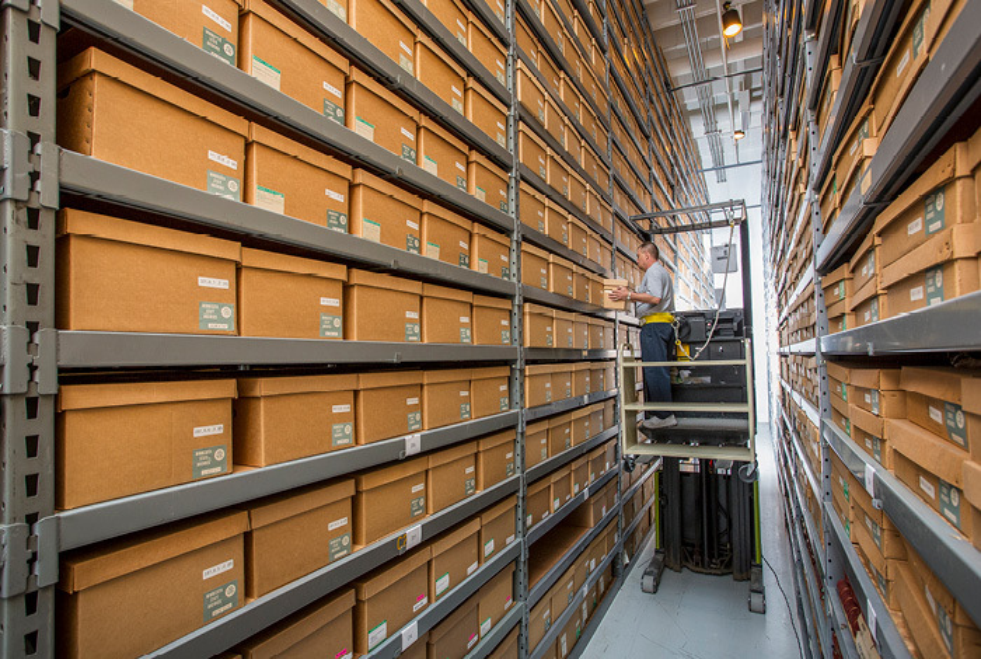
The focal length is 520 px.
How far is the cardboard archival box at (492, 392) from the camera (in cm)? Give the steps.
Endpoints: (490, 366), (490, 415)
Actual size ≈ 23.7 cm
Size in the image = 415 - 366 = 49 px
Depth = focal length * actual size / size in the image = 520 * 23.7 / 49 = 251.5 cm
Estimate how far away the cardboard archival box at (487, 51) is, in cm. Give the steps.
Endpoints: (472, 16), (503, 85)
Actual size ≈ 38.4 cm
Size in the image = sqrt((503 - 472)^2 + (85 - 16)^2) = 76 px
Depth = focal length * actual size / size in the image = 520 * 38.4 / 76 = 262.7 cm
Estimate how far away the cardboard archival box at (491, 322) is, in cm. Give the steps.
Endpoints: (491, 296), (491, 344)
Actual size ≈ 23.7 cm
Size in the image = 344 - 296 = 48 px
Depth = focal length * actual size / size in the image = 520 * 23.7 / 48 = 256.8 cm
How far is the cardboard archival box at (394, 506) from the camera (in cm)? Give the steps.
Endpoints: (426, 457), (355, 544)
Actual size ≈ 39.6 cm
Size in the image = sqrt((426 - 355)^2 + (544 - 457)^2) = 112 px
Depth = focal length * actual size / size in the image = 520 * 39.6 / 112 = 183.9 cm
